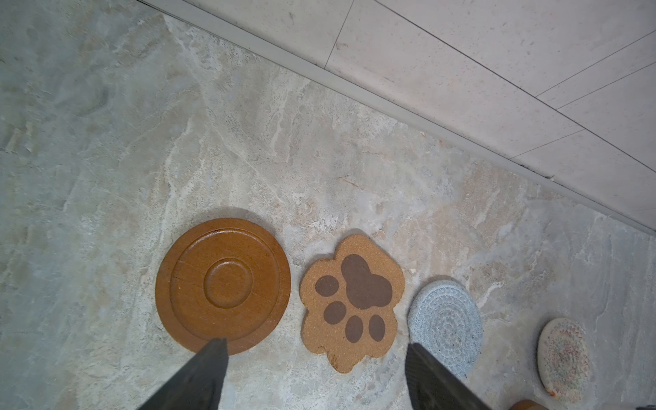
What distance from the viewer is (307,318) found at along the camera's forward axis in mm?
222

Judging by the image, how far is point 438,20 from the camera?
219mm

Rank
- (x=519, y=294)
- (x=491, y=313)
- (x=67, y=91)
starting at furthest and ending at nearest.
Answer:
(x=519, y=294), (x=491, y=313), (x=67, y=91)

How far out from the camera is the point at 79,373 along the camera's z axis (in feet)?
0.558

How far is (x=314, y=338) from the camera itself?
222 mm

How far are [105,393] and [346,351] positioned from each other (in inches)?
7.79

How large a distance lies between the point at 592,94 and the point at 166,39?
1.493 ft

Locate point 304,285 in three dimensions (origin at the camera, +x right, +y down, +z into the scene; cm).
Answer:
(-1.5, 6.6, 22.6)

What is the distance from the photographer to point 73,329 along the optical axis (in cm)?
17.2

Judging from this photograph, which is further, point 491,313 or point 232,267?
point 491,313

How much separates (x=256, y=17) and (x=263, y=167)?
0.156 meters

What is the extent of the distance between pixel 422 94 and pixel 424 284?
0.228m

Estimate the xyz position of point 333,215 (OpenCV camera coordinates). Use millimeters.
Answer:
(15, 2, 249)

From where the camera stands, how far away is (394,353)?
0.823ft

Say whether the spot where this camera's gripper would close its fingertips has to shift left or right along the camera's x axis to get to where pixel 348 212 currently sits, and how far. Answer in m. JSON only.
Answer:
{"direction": "right", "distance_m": 0.032}

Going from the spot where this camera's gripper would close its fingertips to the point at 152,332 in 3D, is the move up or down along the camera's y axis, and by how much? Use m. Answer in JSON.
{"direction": "down", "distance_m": 0.040}

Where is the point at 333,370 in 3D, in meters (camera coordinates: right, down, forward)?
(0.014, 0.146, 0.228)

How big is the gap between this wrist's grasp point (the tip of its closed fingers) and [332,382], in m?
0.168

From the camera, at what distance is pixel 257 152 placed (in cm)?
23.2

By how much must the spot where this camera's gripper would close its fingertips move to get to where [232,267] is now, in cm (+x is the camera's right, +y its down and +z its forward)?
(-7.8, -0.6, 11.0)

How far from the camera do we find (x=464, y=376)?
0.880ft

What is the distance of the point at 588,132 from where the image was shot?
0.306 meters

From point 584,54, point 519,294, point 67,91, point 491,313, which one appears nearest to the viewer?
point 67,91

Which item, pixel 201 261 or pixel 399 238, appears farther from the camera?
pixel 399 238

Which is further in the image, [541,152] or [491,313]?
[541,152]

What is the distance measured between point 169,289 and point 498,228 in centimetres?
40.4

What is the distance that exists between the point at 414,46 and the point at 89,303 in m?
0.370
